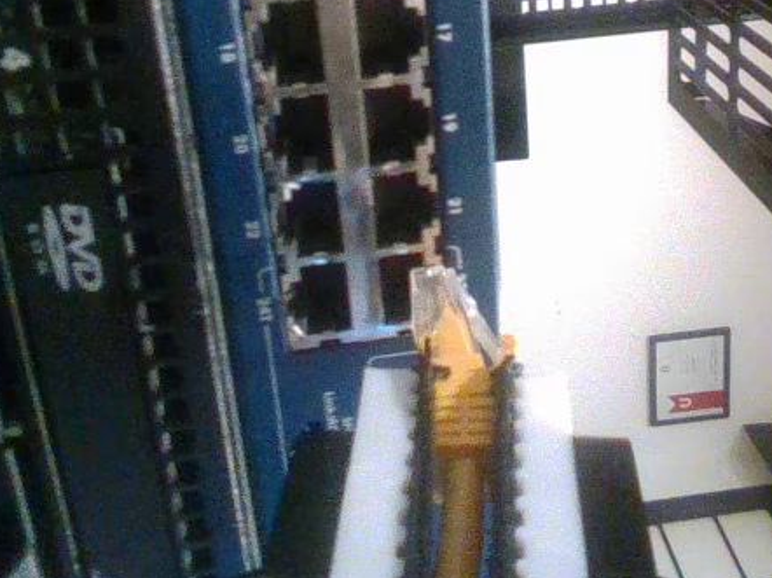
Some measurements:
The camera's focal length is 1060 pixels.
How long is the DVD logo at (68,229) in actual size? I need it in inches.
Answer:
around 0.5 in
